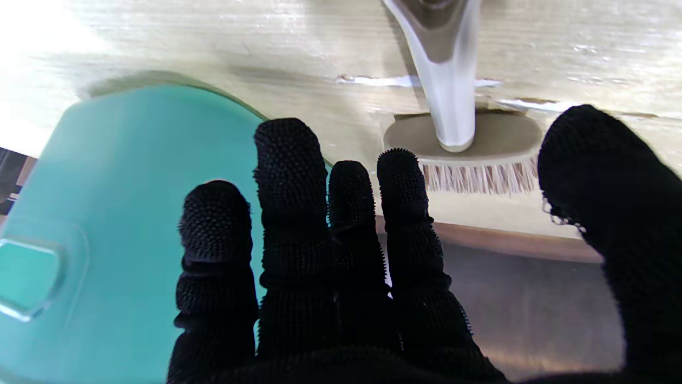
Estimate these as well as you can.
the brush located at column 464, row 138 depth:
13.1 centimetres
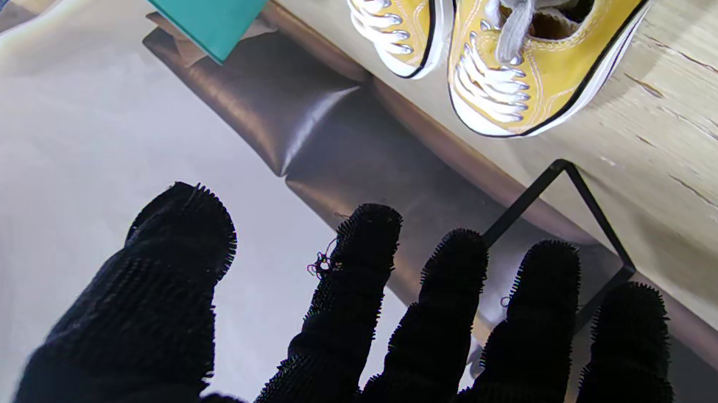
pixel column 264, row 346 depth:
58.6 centimetres
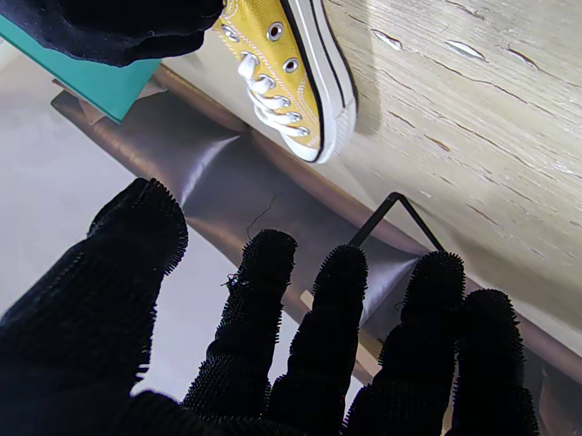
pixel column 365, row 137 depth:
32.9 centimetres
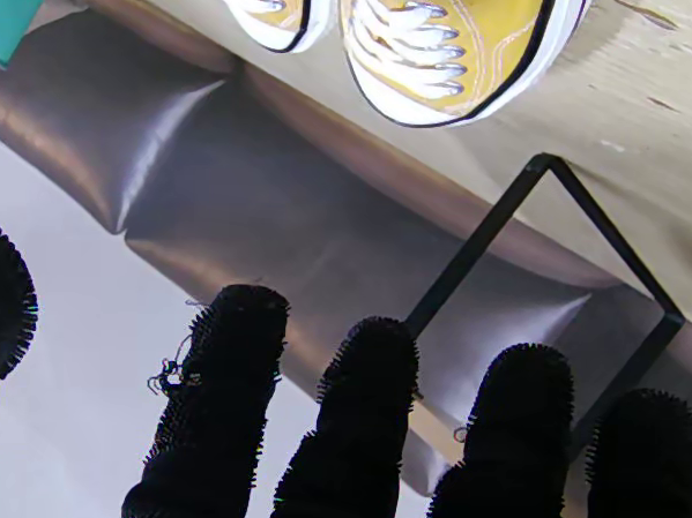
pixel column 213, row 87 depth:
62.1 centimetres
